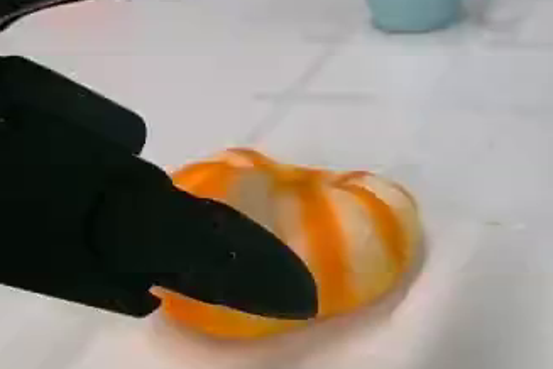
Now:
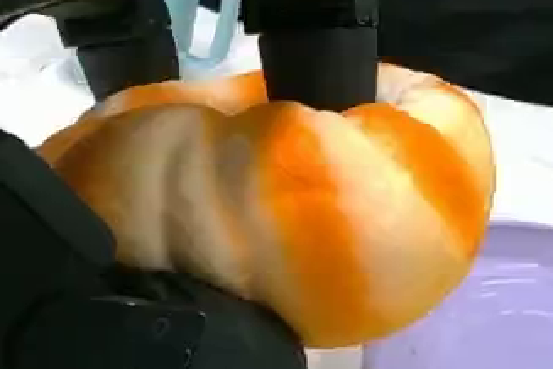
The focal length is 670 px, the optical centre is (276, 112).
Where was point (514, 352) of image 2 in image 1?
out of view
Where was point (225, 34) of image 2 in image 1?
out of view
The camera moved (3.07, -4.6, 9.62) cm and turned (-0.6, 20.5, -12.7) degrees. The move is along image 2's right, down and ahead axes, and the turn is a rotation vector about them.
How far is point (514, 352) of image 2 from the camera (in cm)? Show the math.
Same point in image 1: out of view, so can't triangulate
Depth by eye ≈ 25.1 cm
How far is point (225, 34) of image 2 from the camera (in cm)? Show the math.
Same point in image 1: out of view, so can't triangulate
Depth by eye ≈ 36.9 cm
